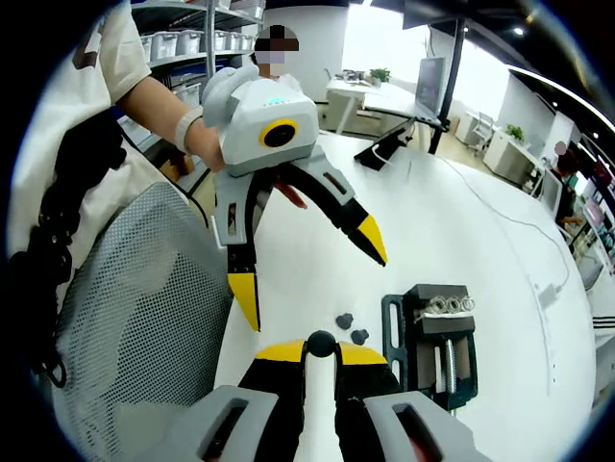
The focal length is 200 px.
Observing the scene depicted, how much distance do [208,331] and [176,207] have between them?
0.510 feet

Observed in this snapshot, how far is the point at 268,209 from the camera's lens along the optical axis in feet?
1.098

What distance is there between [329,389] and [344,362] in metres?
0.130

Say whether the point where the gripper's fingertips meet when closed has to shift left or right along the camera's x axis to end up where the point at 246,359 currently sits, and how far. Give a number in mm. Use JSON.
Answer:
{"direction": "left", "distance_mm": 82}

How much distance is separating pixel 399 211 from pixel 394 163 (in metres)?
0.200

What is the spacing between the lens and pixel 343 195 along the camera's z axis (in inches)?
6.93

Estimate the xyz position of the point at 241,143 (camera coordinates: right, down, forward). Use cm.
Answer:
(-4.8, -6.2, 11.0)

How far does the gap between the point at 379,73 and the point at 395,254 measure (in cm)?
331.4

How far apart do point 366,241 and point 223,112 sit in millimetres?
156

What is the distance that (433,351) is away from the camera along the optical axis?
0.570 feet

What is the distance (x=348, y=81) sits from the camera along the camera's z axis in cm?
218.0

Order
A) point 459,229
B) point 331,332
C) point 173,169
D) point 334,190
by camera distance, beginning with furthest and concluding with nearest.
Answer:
point 173,169, point 459,229, point 331,332, point 334,190

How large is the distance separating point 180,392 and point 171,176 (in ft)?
5.409

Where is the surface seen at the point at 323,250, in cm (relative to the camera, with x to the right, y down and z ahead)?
(0.8, 1.0, 28.5)

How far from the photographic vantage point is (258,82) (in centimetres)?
10.4

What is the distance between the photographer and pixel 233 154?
0.117m

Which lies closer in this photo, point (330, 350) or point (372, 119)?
point (330, 350)

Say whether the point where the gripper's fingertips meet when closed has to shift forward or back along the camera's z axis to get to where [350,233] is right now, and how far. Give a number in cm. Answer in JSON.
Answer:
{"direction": "forward", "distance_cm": 5.8}

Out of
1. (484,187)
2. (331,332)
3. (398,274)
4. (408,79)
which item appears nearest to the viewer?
(331,332)

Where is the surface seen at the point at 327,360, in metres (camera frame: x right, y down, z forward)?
(0.010, 0.125, 0.193)

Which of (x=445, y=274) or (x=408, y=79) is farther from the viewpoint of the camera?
(x=408, y=79)

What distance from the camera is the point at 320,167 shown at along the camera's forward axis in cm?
17.6

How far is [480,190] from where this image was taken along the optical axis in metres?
0.458

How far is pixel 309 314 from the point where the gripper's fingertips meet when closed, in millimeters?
104

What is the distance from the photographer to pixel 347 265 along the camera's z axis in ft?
0.893

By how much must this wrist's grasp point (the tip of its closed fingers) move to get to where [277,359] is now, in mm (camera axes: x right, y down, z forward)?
(-22, -10, -46)

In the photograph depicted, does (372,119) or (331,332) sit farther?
(372,119)
